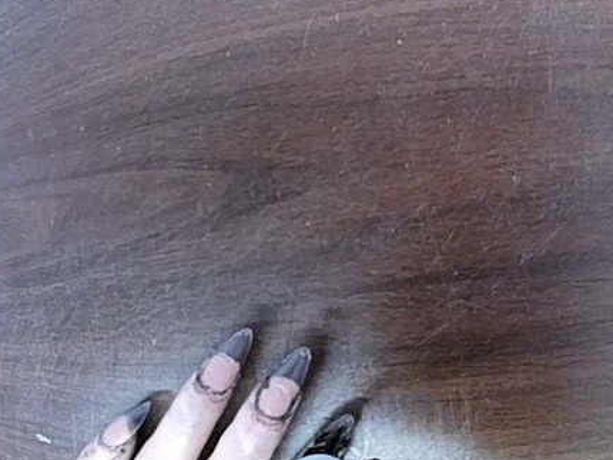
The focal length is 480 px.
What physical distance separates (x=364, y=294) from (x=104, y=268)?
3.69 inches

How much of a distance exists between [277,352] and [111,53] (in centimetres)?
12.3

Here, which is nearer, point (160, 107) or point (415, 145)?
point (415, 145)

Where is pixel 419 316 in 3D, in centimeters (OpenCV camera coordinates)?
(3.1, 2.4, 12.9)

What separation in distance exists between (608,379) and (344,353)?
7.7 centimetres

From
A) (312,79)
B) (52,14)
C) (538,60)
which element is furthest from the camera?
(52,14)

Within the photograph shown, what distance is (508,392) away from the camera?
0.397 feet

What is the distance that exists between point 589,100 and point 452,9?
0.152ft

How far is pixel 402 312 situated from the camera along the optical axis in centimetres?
13.1

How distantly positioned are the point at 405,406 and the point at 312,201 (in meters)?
0.065

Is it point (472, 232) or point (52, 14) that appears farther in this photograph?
point (52, 14)

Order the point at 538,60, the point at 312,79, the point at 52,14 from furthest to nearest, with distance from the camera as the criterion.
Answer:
the point at 52,14 > the point at 312,79 > the point at 538,60

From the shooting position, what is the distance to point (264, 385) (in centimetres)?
12.4

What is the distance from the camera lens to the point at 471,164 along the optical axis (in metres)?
0.124

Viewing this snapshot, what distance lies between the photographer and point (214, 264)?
14.9cm

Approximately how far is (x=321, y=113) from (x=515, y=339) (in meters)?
0.084

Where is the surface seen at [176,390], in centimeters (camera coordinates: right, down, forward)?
(-4.4, 5.5, 15.5)

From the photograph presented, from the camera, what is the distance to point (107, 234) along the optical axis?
163 mm

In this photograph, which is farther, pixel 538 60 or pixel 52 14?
pixel 52 14

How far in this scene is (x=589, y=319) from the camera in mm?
114

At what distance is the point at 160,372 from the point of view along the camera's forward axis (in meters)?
0.157

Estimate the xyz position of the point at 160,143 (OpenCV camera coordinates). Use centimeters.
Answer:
(-4.9, -2.9, 15.5)

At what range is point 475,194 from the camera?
0.407 feet
